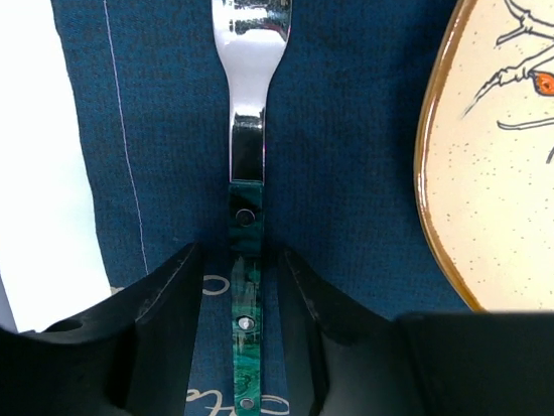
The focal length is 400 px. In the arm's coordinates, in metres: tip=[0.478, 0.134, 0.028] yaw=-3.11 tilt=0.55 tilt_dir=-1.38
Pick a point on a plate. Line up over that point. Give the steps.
Plate: at (511, 162)
Going straight down, the gripper lands at: (240, 254)
Error right in the picture: about 0.084 m
Error up in the picture: about 0.040 m
Picture right, in the arm's axes = (cos(yaw), sin(yaw)) = (cos(-3.11), sin(-3.11)) = (-1.000, -0.032)
Picture up, in the arm's axes = (-sin(yaw), cos(yaw)) = (0.032, -1.000)
Move = error right * picture right + error up * picture up = 0.084 * (-1.000, -0.032) + 0.040 * (0.032, -1.000) = (-0.083, -0.043) m
New position = tip + move = (0.478, 0.134) + (-0.083, -0.043) = (0.395, 0.091) m
Distance to move = sqrt((-0.083)^2 + (-0.043)^2) = 0.093 m
Already lined up (within 0.02 m)? 0.093 >= 0.02, so no
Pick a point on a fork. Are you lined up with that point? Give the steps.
Fork: at (250, 82)
Going straight down, the gripper lands at: (240, 254)
Error right in the picture: about 0.004 m
Error up in the picture: about 0.063 m
Picture right, in the arm's axes = (cos(yaw), sin(yaw)) = (cos(-3.11), sin(-3.11)) = (-1.000, -0.032)
Picture up, in the arm's axes = (-sin(yaw), cos(yaw)) = (0.032, -1.000)
Move = error right * picture right + error up * picture up = 0.004 * (-1.000, -0.032) + 0.063 * (0.032, -1.000) = (-0.002, -0.063) m
New position = tip + move = (0.478, 0.134) + (-0.002, -0.063) = (0.476, 0.071) m
Distance to move = sqrt((-0.002)^2 + (-0.063)^2) = 0.063 m
Lined up (within 0.02 m)? 0.063 >= 0.02, so no
